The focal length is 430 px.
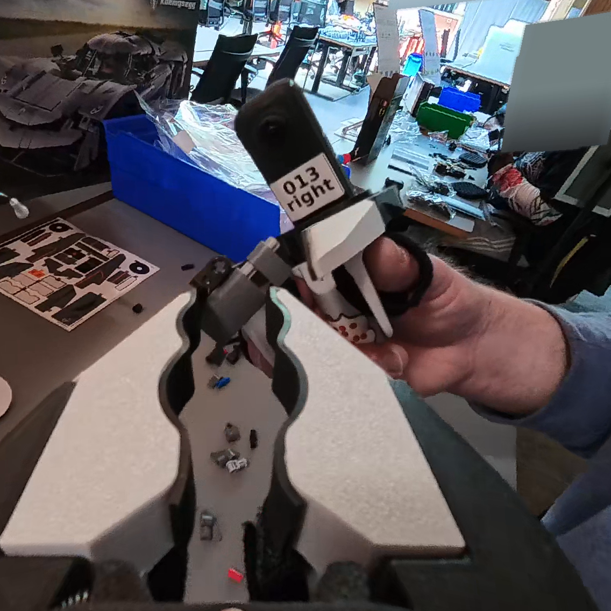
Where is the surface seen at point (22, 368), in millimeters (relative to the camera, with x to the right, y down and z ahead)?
(-246, 54, 335)

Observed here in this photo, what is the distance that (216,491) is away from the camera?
30.9 cm

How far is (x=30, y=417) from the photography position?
75 mm

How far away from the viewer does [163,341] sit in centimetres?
10.1

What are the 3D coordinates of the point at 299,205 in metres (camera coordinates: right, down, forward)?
(-0.008, -0.064, 0.295)

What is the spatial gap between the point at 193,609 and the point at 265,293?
0.369ft

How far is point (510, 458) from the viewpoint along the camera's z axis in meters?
0.44

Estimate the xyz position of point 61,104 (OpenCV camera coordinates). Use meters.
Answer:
(-0.310, -0.251, 0.520)

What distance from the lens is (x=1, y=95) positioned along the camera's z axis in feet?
1.50

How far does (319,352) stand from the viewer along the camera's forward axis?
103 mm

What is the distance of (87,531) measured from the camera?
57 mm

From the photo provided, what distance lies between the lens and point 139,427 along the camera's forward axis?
0.248 feet

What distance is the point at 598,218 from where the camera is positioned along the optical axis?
187.9 centimetres

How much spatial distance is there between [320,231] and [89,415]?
4.31 inches
